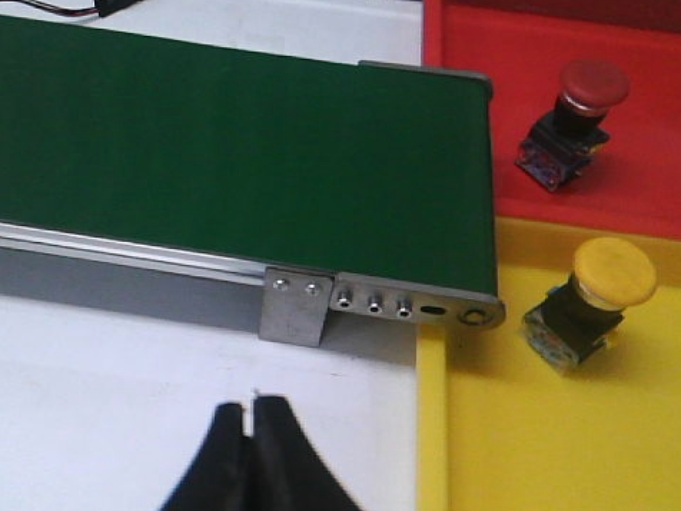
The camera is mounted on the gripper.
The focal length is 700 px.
Question: If an object sitting exactly at the photo's centre swapped places with the red-capped button @ (595,85), which way would the red-capped button @ (595,85) move, left or right?
Answer: Left

Question: Suppose the arm on whichever side of the frame is closer handles the yellow button @ (614,271). Is that the right-side arm?
Answer: Yes

Question: Between the red tray @ (510,20) and the image centre, which has the smaller pixel x-coordinate, the object or the centre?
Answer: The centre

Question: To slide the red-capped button @ (595,85) away from the centre of the photo, which side of it should I push, left or right?
Answer: Left

Question: If this photo were printed as a transparency, would the red tray @ (510,20) appear on the left or right when viewed face-up?
Answer: Right

